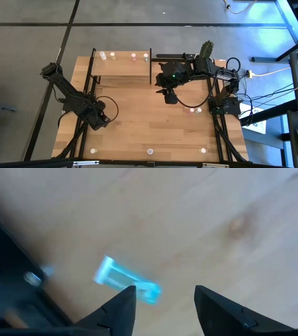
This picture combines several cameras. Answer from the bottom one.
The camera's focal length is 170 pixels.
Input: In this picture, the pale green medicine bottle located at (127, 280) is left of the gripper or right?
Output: left
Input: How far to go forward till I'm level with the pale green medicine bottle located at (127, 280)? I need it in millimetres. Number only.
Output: 71
